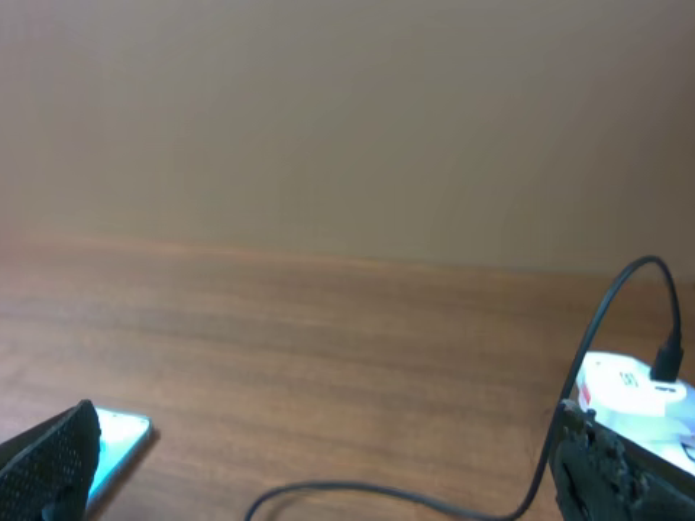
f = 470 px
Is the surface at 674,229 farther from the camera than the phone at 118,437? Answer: yes
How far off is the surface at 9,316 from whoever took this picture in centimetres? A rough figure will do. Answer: 51 cm from the camera.
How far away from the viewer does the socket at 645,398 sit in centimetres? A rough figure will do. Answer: Estimated at 32 cm.
